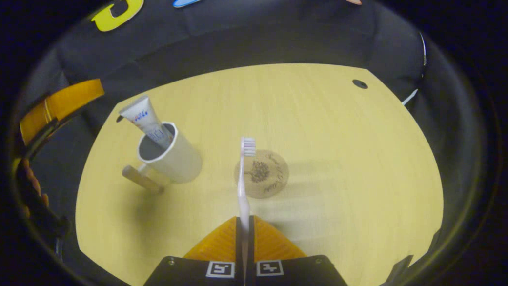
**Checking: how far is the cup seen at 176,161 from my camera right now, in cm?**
Around 21.7 cm.

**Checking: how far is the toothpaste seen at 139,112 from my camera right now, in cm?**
Around 16.1 cm.

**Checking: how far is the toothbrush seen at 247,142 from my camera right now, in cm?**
Around 16.6 cm.

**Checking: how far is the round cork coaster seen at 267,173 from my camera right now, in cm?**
Around 26.4 cm.

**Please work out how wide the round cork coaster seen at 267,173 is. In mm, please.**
Around 77 mm.

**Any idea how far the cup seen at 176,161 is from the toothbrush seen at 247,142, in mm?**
Around 119 mm.

